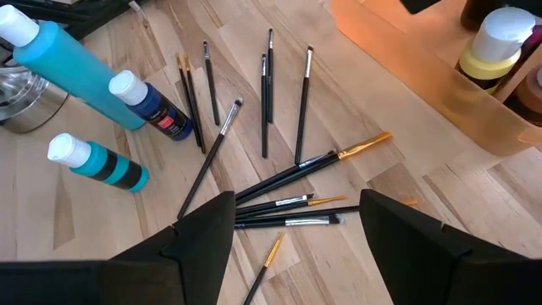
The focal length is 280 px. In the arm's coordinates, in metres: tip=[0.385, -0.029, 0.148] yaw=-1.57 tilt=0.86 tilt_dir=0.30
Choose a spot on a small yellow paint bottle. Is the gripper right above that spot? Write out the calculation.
Small yellow paint bottle: at (489, 56)
Spot straight below the gripper: (345, 246)
Error right in the picture ~ 0.118 m
Error up in the picture ~ 0.110 m
Picture right, in the arm's axes = (cos(yaw), sin(yaw)) = (cos(-1.57), sin(-1.57)) = (0.001, -1.000)
Picture up, in the arm's axes = (-sin(yaw), cos(yaw)) = (1.000, 0.001)
Move = error right * picture right + error up * picture up = 0.118 * (0.001, -1.000) + 0.110 * (1.000, 0.001) = (0.110, -0.118) m
Target = tip + move = (0.385, -0.029) + (0.110, -0.118) = (0.495, -0.147) m
Length of the move = sqrt(0.110**2 + (-0.118)**2) = 0.161 m
Lined up (within 0.02 m)? 0.161 >= 0.02, so no
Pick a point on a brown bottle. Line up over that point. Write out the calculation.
Brown bottle: at (523, 101)
Spot straight below the gripper: (345, 246)
Error right in the picture ~ 0.135 m
Error up in the picture ~ 0.082 m
Picture right, in the arm's axes = (cos(yaw), sin(yaw)) = (cos(-1.57), sin(-1.57)) = (0.001, -1.000)
Picture up, in the arm's axes = (-sin(yaw), cos(yaw)) = (1.000, 0.001)
Move = error right * picture right + error up * picture up = 0.135 * (0.001, -1.000) + 0.082 * (1.000, 0.001) = (0.082, -0.135) m
Target = tip + move = (0.385, -0.029) + (0.082, -0.135) = (0.467, -0.164) m
Length of the move = sqrt(0.082**2 + (-0.135)**2) = 0.158 m
Lined up before moving (within 0.02 m)? 0.158 >= 0.02, so no
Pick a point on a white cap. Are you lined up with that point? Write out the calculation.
White cap: at (69, 152)
Spot straight below the gripper: (345, 246)
Error right in the picture ~ -0.219 m
Error up in the picture ~ 0.073 m
Picture right, in the arm's axes = (cos(yaw), sin(yaw)) = (cos(-1.57), sin(-1.57)) = (0.001, -1.000)
Picture up, in the arm's axes = (-sin(yaw), cos(yaw)) = (1.000, 0.001)
Move = error right * picture right + error up * picture up = -0.219 * (0.001, -1.000) + 0.073 * (1.000, 0.001) = (0.073, 0.219) m
Target = tip + move = (0.385, -0.029) + (0.073, 0.219) = (0.458, 0.190) m
Length of the move = sqrt(0.073**2 + 0.219**2) = 0.231 m
Lined up (within 0.02 m)? 0.231 >= 0.02, so no
